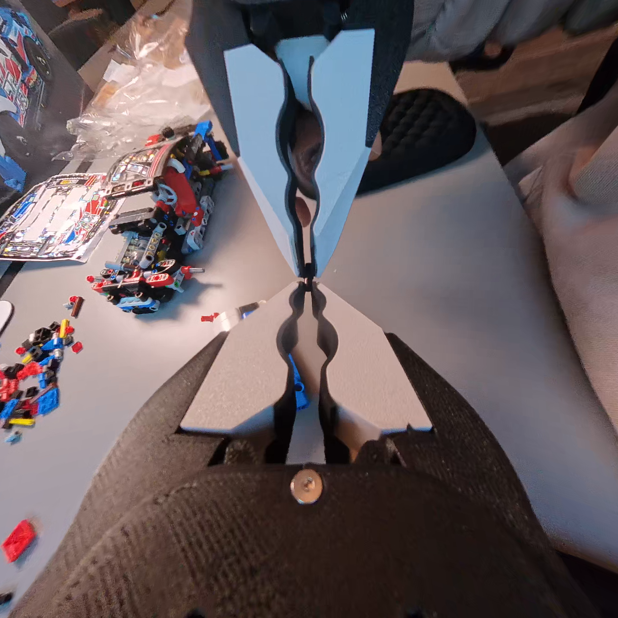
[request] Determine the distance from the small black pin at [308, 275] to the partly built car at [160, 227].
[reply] 0.193 m
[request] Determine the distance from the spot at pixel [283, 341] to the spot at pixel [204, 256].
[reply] 0.218 m
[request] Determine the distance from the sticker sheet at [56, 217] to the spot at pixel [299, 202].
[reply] 0.395 m
